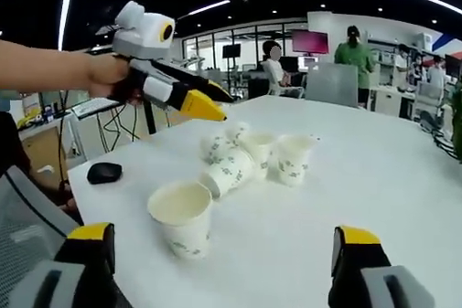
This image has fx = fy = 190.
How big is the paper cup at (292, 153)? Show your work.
Actual size: about 9.9 cm
Edge pixels: (283, 183), (299, 135)
Size in pixels = sqrt((299 - 283)^2 + (183 - 135)^2) = 51 px
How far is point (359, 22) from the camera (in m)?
3.25
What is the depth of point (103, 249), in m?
0.07
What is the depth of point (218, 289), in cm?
17.1
